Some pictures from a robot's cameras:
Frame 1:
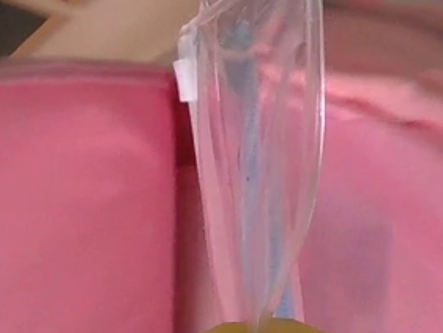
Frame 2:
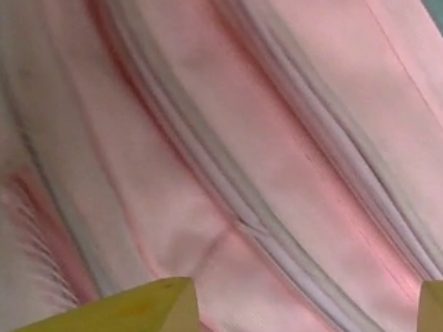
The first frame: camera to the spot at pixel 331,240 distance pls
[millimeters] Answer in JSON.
{"estimate_mm": 284}
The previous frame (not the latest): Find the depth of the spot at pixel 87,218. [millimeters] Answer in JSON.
{"estimate_mm": 290}
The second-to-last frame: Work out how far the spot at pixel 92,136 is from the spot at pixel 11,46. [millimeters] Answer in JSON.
{"estimate_mm": 468}
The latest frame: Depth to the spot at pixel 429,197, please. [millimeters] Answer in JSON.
{"estimate_mm": 180}
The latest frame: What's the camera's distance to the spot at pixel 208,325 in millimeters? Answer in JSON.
{"estimate_mm": 154}
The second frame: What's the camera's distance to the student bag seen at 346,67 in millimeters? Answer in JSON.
{"estimate_mm": 173}
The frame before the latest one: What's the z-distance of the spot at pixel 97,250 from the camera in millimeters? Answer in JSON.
{"estimate_mm": 295}
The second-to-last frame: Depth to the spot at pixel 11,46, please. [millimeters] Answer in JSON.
{"estimate_mm": 696}
